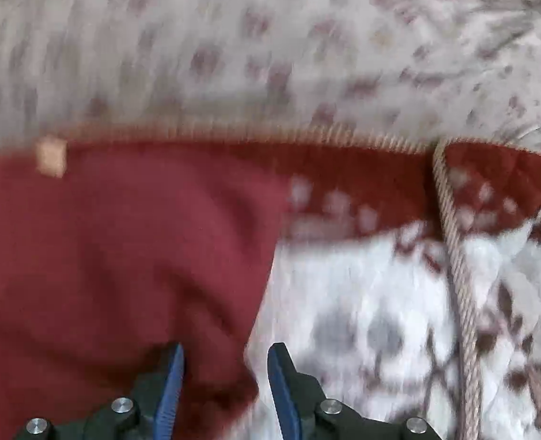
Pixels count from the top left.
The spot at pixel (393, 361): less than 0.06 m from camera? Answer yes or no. no
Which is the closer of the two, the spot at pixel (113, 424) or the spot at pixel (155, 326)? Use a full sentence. Measured from the camera, the closer of the spot at pixel (113, 424) and the spot at pixel (155, 326) is the spot at pixel (113, 424).
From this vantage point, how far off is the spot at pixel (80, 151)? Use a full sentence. In this image, the depth of the spot at pixel (80, 151) is roughly 0.226 m.
